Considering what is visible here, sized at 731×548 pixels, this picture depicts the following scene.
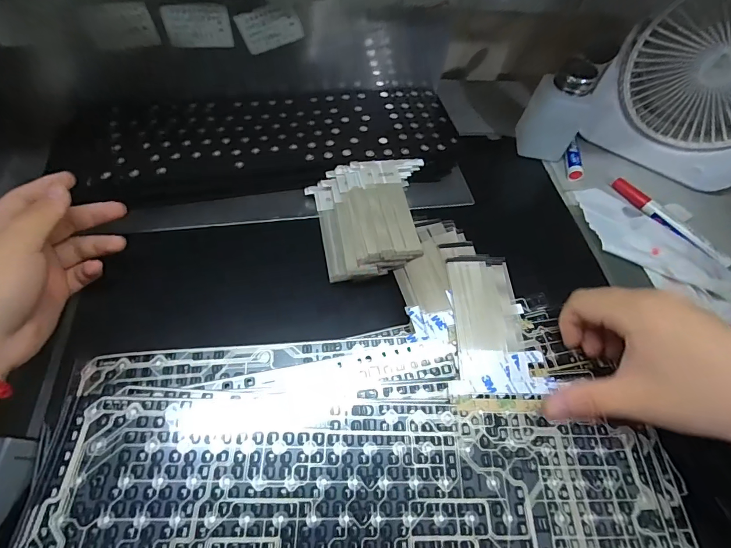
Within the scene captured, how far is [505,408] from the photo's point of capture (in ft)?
0.872

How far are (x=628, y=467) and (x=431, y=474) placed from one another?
0.133 meters

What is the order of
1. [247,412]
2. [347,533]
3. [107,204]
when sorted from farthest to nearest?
1. [107,204]
2. [247,412]
3. [347,533]

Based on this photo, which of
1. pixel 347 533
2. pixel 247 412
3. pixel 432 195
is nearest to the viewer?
pixel 347 533

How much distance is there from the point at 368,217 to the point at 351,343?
0.408 ft

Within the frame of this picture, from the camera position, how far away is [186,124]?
1.339ft

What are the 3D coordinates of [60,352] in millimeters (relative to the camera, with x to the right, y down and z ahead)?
(-232, 59, 293)

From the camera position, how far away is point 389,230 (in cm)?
34.8

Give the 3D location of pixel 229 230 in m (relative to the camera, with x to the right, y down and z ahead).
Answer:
(-0.129, -0.041, 0.363)

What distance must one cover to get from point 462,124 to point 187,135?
1.086 ft

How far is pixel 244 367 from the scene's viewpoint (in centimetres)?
27.4

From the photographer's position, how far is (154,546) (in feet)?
0.692

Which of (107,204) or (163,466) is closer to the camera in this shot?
(163,466)

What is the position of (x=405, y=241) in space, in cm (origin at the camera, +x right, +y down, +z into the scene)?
(3.6, -2.9, 34.5)

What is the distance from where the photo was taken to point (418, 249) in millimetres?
345

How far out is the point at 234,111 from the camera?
43.0 centimetres

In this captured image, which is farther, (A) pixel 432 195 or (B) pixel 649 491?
(A) pixel 432 195

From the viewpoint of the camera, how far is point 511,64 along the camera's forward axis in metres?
0.616

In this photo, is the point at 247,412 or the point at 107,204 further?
the point at 107,204

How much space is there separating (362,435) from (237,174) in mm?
273

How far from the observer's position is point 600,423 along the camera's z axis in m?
0.268

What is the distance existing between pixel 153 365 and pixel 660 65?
579 mm

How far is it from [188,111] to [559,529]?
49.2 cm
